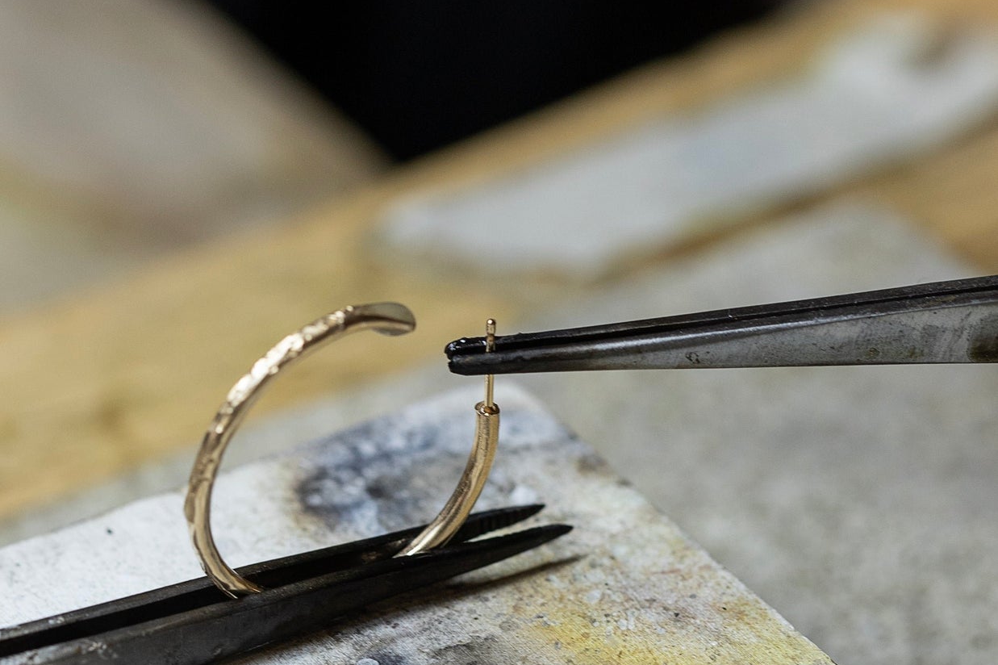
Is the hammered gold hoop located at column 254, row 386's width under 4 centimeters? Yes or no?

Yes

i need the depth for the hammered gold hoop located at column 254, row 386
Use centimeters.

The hammered gold hoop located at column 254, row 386 sits about 16.0 centimeters away.

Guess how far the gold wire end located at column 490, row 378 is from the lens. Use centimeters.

Looks like 17.3 centimeters.

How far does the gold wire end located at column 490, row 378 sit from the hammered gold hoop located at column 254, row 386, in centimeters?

2.2 centimeters

